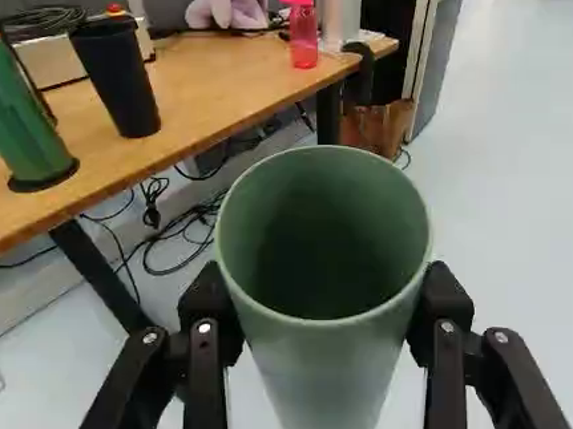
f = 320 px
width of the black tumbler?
8.2cm.
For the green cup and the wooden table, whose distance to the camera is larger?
The wooden table.
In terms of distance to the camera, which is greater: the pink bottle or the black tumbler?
The pink bottle.
